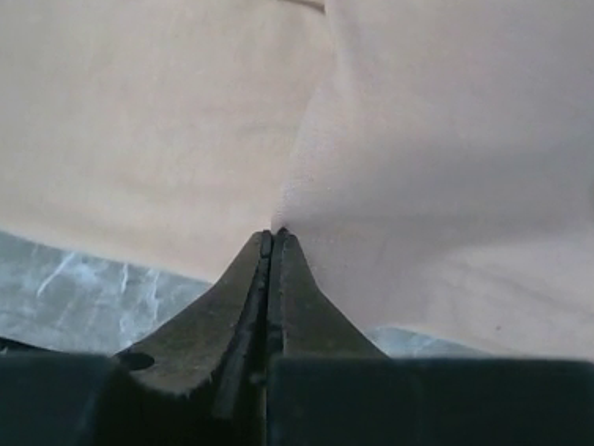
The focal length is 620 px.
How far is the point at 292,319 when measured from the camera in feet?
0.31

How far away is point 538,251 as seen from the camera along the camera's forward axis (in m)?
0.23

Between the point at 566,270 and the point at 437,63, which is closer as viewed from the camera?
the point at 437,63

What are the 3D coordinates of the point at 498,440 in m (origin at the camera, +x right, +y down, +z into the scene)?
(0.010, 0.011, 0.032)

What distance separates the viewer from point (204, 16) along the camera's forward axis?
21.3cm

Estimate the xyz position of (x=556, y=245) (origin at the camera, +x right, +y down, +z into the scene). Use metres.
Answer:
(0.095, 0.008, 0.228)

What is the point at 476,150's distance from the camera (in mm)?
205

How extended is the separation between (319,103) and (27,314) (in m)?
0.18

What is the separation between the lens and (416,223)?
22.3 centimetres

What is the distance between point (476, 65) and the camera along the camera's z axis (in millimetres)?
198

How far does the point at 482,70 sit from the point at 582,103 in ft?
0.11

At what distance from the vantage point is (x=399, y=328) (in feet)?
0.86

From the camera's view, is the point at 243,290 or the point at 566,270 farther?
the point at 566,270

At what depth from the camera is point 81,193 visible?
0.837ft

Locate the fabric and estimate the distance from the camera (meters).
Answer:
(95,81), 0.231 meters

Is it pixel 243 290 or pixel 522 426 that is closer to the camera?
pixel 522 426

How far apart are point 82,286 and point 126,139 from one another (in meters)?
0.08

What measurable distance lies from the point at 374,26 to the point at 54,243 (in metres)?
0.17
